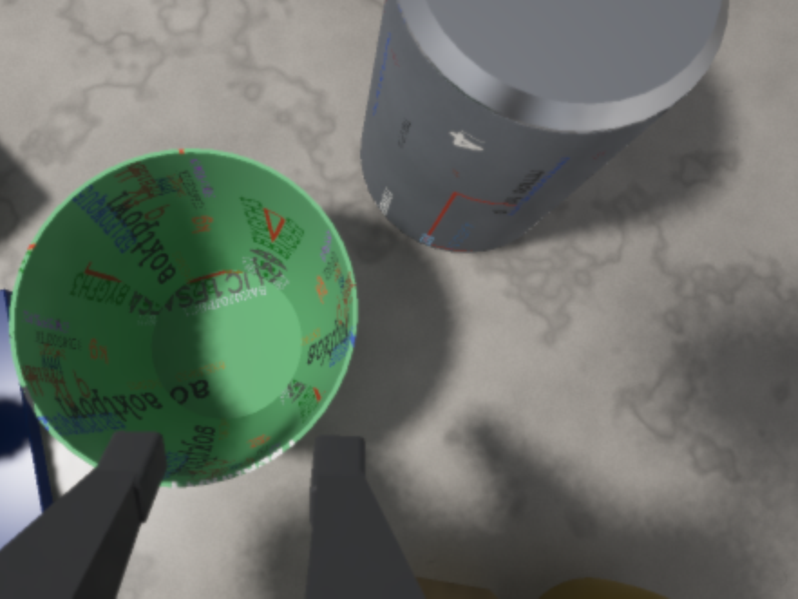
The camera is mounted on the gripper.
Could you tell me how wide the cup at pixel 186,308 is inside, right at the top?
about 7.7 cm
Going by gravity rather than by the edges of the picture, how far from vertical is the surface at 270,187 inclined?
about 2 degrees
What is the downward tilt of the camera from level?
about 78 degrees
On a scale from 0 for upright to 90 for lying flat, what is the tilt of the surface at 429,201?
about 0 degrees
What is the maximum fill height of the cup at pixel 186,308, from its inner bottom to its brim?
about 7.2 cm
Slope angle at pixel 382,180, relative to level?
about 90 degrees
